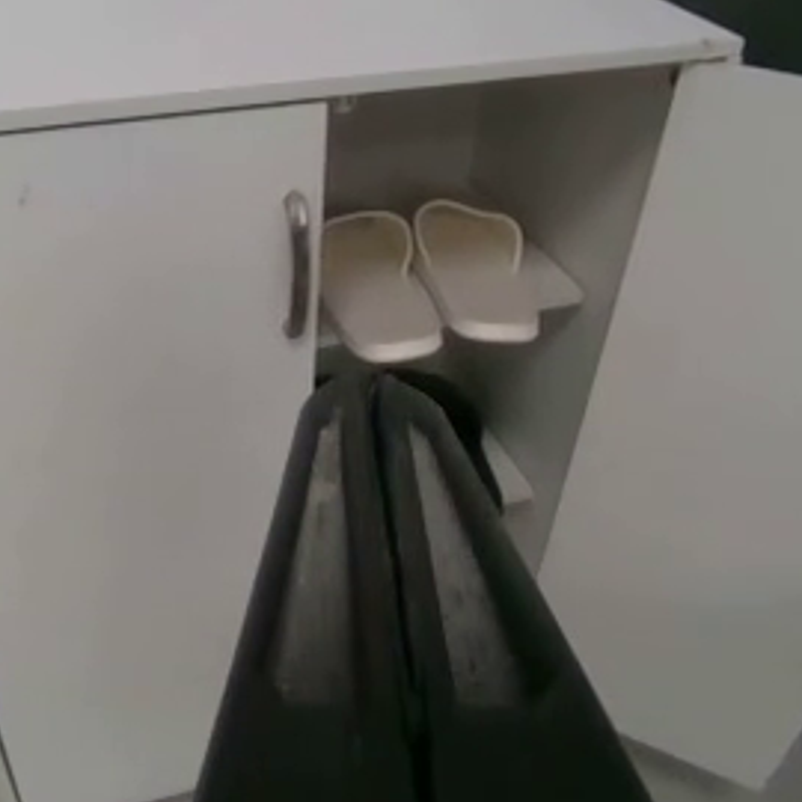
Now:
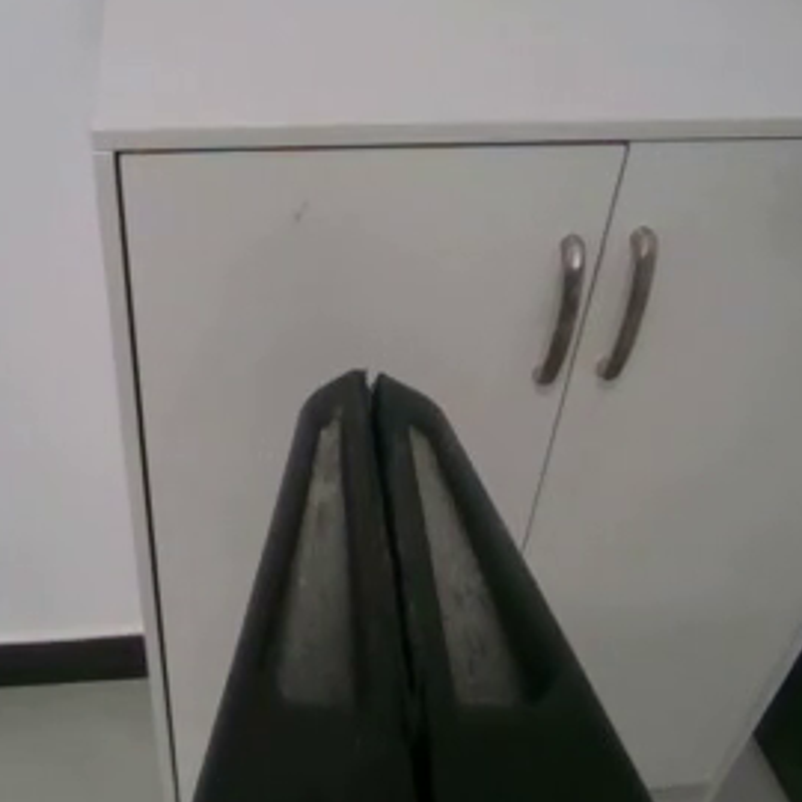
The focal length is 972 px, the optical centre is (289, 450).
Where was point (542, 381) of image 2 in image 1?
[291, 335]
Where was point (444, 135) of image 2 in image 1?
[153, 107]
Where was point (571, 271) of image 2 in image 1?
[299, 227]
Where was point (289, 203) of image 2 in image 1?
[12, 188]
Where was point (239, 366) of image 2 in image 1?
out of view
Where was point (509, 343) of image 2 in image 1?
[258, 303]
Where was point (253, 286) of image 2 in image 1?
out of view
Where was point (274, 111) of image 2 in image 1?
out of view
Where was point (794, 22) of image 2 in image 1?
out of view
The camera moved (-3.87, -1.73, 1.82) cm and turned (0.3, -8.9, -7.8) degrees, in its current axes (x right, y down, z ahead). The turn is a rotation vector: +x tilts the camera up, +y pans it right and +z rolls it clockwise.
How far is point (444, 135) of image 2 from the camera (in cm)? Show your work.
Match in image 1: (153, 107)
Lens distortion: small
With the camera's turn undone = (153, 107) rotated by (-0.3, 8.9, 7.8) degrees = (351, 110)
Parallax in x = 351 − 444 = -93 px
Pixels from centre = 351 − 289 = 62 px
Depth = (focal length × move right − pixels from centre × move ahead) / parallax = (972 × (-3.87) − 62 × 1.82) / (-93) = (-3761.64 − 112.84) / (-93) = -3874.48 / (-93) = 41.7 cm
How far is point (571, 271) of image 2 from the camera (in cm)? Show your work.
Match in image 1: (299, 227)
Lens distortion: small
With the camera's turn undone = (299, 227) rotated by (-0.3, 8.9, 7.8) degrees = (481, 243)
Parallax in x = 481 − 571 = -90 px
Pixels from centre = 481 − 289 = 192 px
Depth = (focal length × move right − pixels from centre × move ahead) / parallax = (972 × (-3.87) − 192 × 1.82) / (-90) = (-3761.64 − 349.44) / (-90) = -4111.08 / (-90) = 45.7 cm
